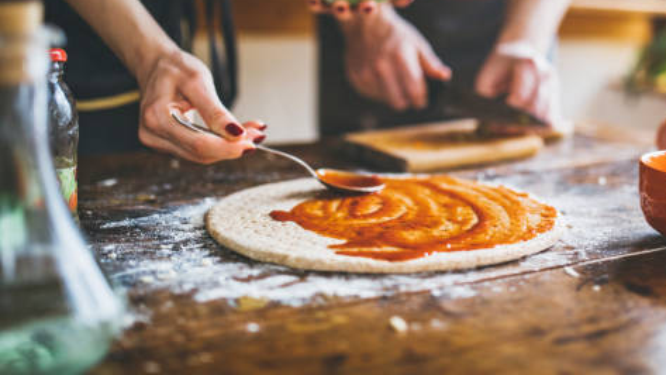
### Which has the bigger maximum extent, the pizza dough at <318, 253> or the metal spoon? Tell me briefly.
The pizza dough, by longest dimension.

